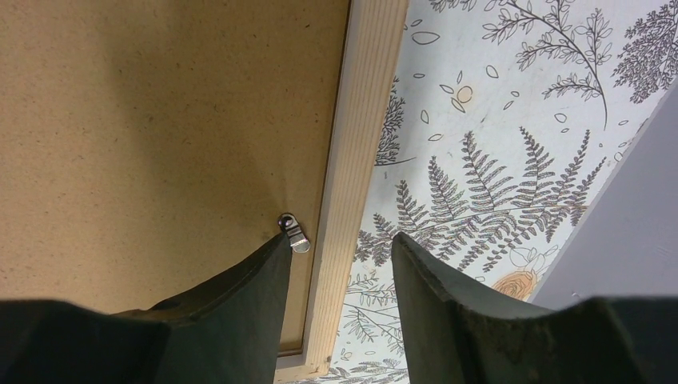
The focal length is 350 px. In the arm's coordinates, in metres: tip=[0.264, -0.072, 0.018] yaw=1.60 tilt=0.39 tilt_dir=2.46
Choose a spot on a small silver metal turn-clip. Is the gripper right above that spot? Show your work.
Small silver metal turn-clip: at (293, 232)
Going straight down, the gripper lands at: (340, 238)
Offset right in the picture ≈ -0.019 m
Offset up in the picture ≈ 0.005 m
Picture right, in the arm's axes = (cos(yaw), sin(yaw)) = (cos(1.60), sin(1.60)) = (-0.029, 1.000)
Picture up, in the arm's axes = (-sin(yaw), cos(yaw)) = (-1.000, -0.029)
Move = offset right × picture right + offset up × picture up = -0.019 × (-0.029, 1.000) + 0.005 × (-1.000, -0.029) = (-0.004, -0.019) m
Target = tip + move = (0.264, -0.072) + (-0.004, -0.019) = (0.260, -0.091) m
Length of the move = √((-0.004)² + (-0.019)²) = 0.019 m
Lined up (within 0.02 m)? 0.019 < 0.02, so yes
